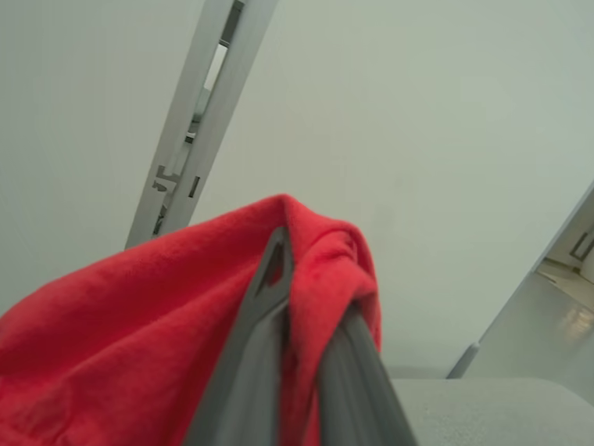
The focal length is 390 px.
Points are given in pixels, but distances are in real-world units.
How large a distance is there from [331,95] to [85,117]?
345mm

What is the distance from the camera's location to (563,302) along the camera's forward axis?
118.20 inches

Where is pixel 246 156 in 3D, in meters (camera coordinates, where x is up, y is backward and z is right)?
(0.101, -0.574, -0.076)

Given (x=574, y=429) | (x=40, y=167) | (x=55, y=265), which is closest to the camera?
(x=40, y=167)

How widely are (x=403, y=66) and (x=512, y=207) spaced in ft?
1.624

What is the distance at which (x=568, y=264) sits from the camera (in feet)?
12.275

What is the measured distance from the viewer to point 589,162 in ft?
3.105

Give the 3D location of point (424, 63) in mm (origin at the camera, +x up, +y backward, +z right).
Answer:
(259, -617, 208)

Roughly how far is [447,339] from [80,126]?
1016 millimetres

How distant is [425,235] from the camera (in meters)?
0.828

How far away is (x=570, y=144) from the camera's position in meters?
0.881

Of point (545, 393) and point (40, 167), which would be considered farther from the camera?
point (545, 393)

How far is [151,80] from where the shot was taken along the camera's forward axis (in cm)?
47.4

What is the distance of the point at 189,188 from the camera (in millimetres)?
564

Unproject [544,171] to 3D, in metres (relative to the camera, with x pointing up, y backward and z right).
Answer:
(0.119, -0.889, 0.573)

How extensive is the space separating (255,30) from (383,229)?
0.445 m

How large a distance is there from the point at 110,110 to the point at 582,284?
4.299 metres

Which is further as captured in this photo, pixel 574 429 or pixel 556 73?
pixel 556 73

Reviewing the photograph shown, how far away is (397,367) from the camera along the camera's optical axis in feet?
3.391

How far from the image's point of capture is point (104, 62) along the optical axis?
44.3 cm

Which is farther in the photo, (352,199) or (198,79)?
(352,199)

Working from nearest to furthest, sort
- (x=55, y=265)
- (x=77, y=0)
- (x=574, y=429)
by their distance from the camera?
(x=77, y=0)
(x=55, y=265)
(x=574, y=429)

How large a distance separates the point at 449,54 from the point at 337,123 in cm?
22.6
